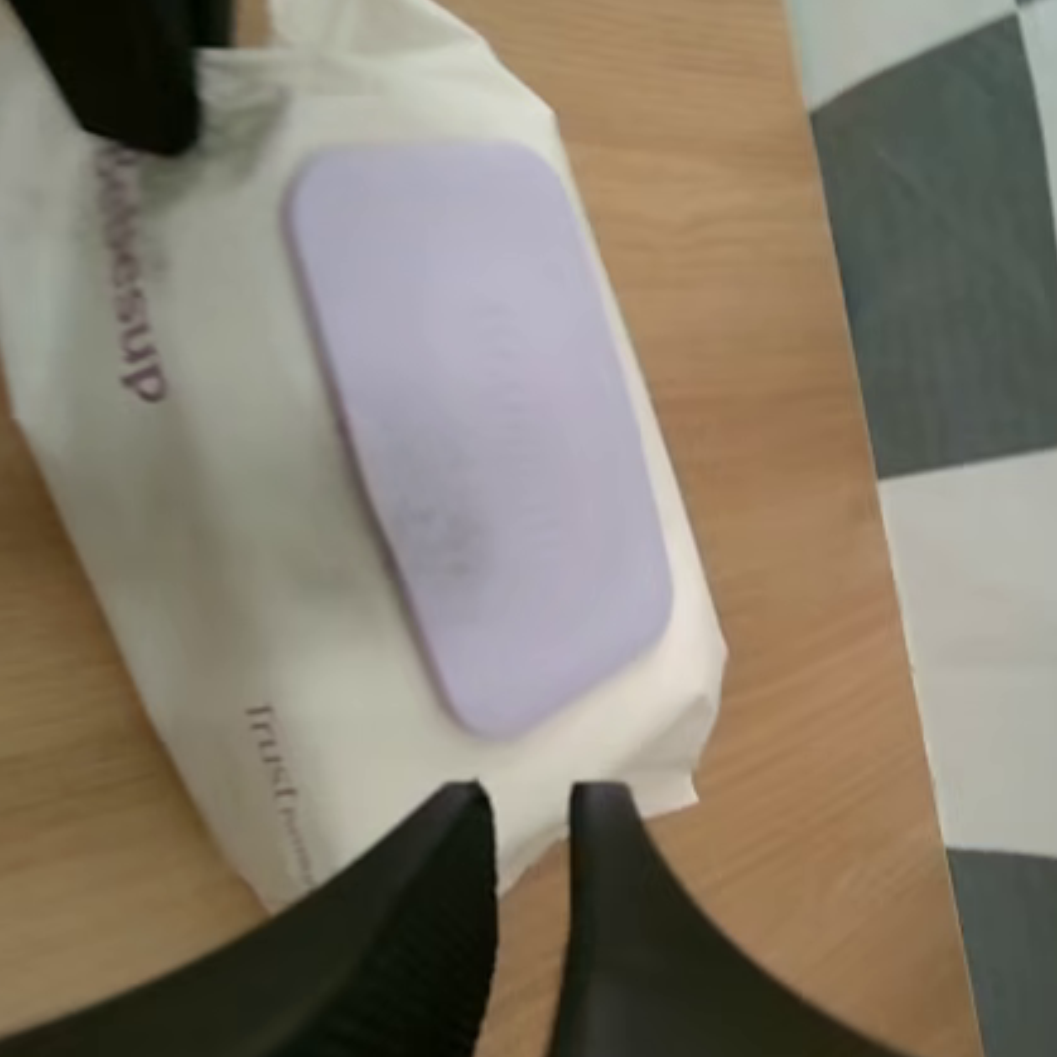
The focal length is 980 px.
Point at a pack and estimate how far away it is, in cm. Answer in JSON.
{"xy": [213, 566], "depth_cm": 17.6}
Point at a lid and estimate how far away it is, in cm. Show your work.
Location: (475, 427)
Opposite edges: (410, 145), (569, 703)
Apparent span = √((569 − 410)² + (703 − 145)²) = 580 px
Actual span ≈ 11.5 cm
Depth = focal length × actual span / apparent span = 980 × 11.5 / 580 = 19.4 cm
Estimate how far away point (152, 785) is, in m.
0.219
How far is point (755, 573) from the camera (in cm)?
35.2
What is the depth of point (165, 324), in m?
0.172
